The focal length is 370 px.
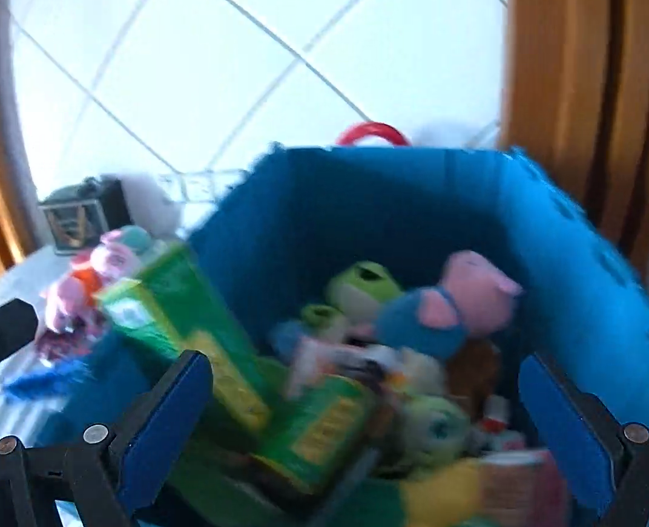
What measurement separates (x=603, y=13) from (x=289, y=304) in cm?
80.0

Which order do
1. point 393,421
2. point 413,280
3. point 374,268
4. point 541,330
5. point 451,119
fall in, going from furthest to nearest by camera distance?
point 451,119 → point 413,280 → point 374,268 → point 541,330 → point 393,421

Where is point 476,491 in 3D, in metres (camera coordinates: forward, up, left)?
(0.243, -0.187, -0.116)

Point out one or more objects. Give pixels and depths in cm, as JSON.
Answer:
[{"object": "green one-eyed plush", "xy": [434, 428], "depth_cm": 28.2}, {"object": "red handle", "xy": [374, 132], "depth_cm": 68.6}, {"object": "tall green box", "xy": [180, 334], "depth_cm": 21.0}, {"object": "pink carton", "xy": [525, 488], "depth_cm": 21.2}, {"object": "blue shirt", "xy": [412, 324], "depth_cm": 39.1}, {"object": "green frog plush", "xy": [365, 285], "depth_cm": 49.6}]

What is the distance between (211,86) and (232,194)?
0.517 meters

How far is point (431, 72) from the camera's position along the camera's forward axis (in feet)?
2.314

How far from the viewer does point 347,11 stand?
65.4 centimetres

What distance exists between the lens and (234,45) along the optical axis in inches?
28.11

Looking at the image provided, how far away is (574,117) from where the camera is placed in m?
0.576

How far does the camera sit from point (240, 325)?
0.407 m

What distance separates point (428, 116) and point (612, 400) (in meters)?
0.702

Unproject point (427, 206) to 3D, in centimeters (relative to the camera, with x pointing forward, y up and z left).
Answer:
(58.7, 9.2, -16.6)

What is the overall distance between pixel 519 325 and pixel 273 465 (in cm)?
36.6

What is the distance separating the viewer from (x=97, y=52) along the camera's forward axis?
0.725 meters

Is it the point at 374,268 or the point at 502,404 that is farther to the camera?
the point at 374,268

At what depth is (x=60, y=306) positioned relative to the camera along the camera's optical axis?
58.9cm

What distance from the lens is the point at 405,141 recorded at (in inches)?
26.29

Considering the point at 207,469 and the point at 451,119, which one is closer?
the point at 207,469
